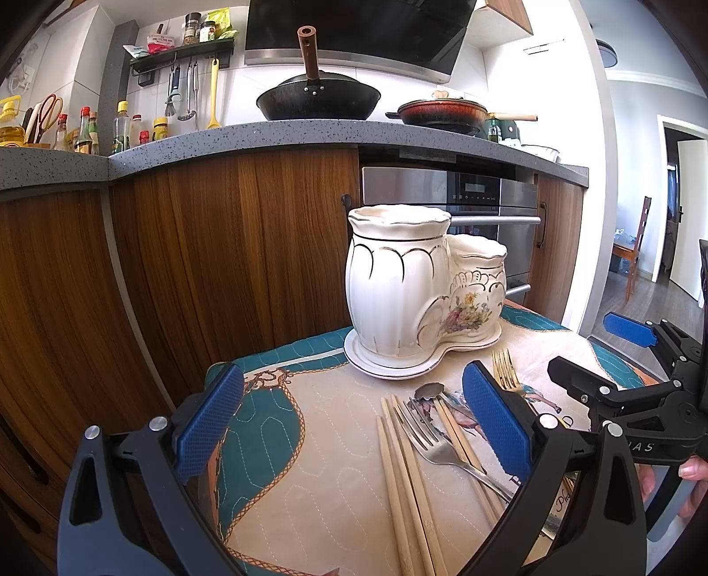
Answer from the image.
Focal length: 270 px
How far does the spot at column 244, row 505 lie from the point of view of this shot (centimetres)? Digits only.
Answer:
12.7
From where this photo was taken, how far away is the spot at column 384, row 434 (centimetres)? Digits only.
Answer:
19.1
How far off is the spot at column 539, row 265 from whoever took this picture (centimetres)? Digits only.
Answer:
77.6
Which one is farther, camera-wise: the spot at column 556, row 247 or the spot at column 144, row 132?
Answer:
spot at column 556, row 247
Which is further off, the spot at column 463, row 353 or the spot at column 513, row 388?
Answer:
spot at column 463, row 353
